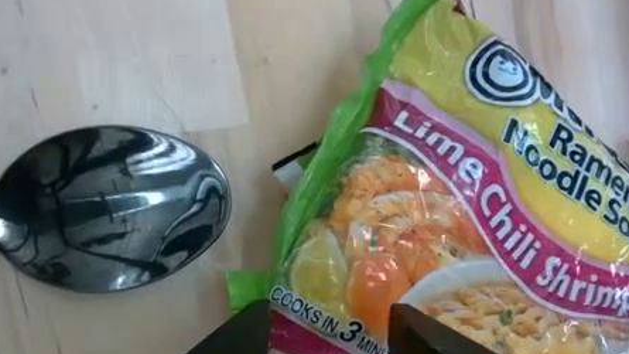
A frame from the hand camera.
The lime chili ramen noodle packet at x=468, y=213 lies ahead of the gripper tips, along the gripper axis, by 2.5 centimeters.
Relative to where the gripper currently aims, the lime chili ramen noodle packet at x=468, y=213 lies 3.9 centimeters to the right and 1.9 centimeters up.
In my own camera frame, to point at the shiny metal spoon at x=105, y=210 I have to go up.
